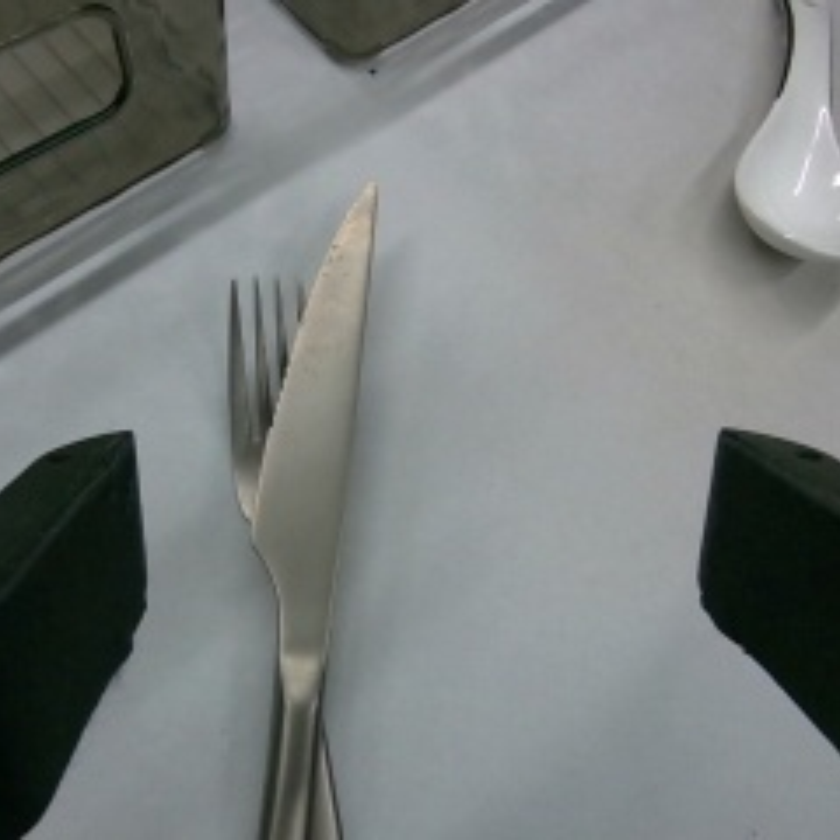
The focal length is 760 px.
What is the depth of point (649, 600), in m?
0.191
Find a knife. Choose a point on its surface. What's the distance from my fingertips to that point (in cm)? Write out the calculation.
Where the fingertips would meet: at (428, 471), depth: about 11.4 cm
Knife: at (309, 442), depth: about 17.6 cm
Forward = object depth - fingertip depth = 17.6 - 11.4 = 6.2 cm
Right of the fingertips: about -2.2 cm
Down from the fingertips: about -0.2 cm
Straight-line distance = sqrt(forward^2 + right^2 + down^2) = sqrt(6.2^2 + (-2.2)^2 + (-0.2)^2) = 6.6 cm
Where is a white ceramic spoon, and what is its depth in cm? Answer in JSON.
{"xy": [803, 204], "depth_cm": 22.2}
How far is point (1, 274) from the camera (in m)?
0.205
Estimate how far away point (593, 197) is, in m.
0.235
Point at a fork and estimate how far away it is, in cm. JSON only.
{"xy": [253, 393], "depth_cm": 19.9}
